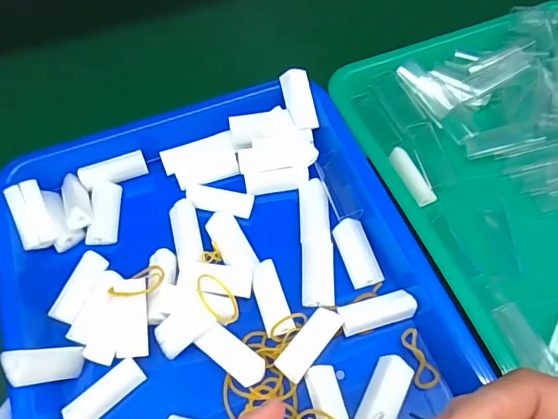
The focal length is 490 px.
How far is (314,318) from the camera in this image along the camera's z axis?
30.2 centimetres

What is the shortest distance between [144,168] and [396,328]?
0.702 ft

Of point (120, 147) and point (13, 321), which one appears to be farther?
point (120, 147)

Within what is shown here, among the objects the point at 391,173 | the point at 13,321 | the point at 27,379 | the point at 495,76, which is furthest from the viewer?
the point at 495,76

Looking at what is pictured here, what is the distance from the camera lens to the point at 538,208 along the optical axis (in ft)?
1.141

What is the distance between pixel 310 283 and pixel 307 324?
3.0 cm

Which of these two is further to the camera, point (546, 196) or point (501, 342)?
point (546, 196)

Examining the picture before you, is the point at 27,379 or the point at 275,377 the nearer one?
the point at 27,379

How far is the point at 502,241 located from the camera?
32.7 centimetres

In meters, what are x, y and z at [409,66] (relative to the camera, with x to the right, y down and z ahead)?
(0.107, -0.118, 0.401)

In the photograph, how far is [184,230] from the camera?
33.7 cm

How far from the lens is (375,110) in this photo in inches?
15.22

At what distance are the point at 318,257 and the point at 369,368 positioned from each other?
0.078 m

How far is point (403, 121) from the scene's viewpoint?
1.240 feet

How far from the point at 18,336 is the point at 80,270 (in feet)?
0.178

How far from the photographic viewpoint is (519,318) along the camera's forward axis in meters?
0.286

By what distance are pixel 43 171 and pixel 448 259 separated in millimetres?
283

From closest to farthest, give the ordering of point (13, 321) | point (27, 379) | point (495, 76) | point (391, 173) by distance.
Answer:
point (27, 379)
point (13, 321)
point (391, 173)
point (495, 76)

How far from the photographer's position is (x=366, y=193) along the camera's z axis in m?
0.338

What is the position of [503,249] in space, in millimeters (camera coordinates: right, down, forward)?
(149, 27, 322)

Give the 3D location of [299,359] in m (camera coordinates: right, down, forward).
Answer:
(0.012, 0.089, 0.291)

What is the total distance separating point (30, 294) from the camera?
1.022ft

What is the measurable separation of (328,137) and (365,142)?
2.9cm
